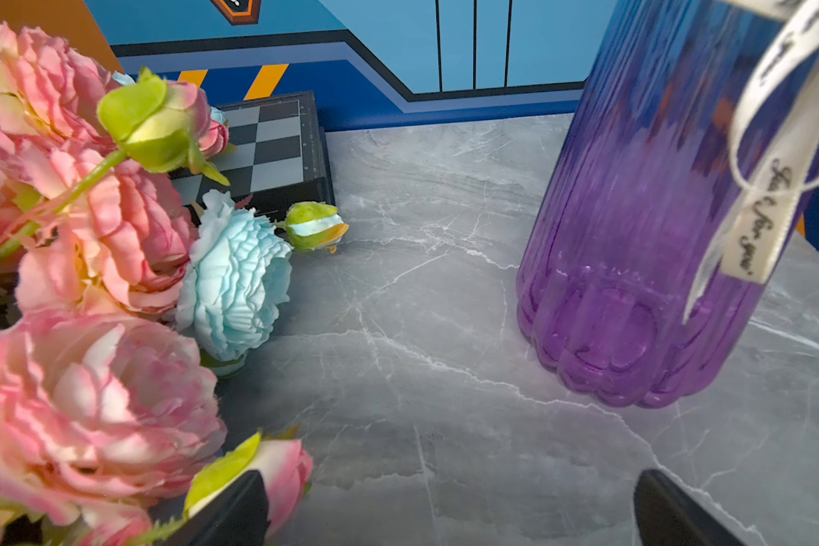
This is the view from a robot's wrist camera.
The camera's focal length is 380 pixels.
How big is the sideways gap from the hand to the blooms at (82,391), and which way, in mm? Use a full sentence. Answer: To be in line with the blooms at (82,391), the fingertips should slide 103 mm left.
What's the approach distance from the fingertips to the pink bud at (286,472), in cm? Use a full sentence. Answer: Measured along the approach axis, the fingertips are short of the pink bud at (286,472) by 1.0 cm.
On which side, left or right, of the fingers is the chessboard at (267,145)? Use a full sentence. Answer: To line up with the chessboard at (267,145), the gripper must shift left.
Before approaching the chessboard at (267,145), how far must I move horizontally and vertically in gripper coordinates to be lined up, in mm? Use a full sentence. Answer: Aligning the claw with the chessboard at (267,145) in the gripper's frame takes 151 mm left and 39 mm up.
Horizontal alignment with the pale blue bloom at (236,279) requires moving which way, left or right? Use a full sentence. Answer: Compared with the jaws, the pale blue bloom at (236,279) is off to the left.
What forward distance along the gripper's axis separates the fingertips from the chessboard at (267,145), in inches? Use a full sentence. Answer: The approach-axis offset between the TCP and the chessboard at (267,145) is 10.0 in.
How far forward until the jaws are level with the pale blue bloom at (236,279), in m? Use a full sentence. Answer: The approach-axis offset between the TCP and the pale blue bloom at (236,279) is 0.078 m.
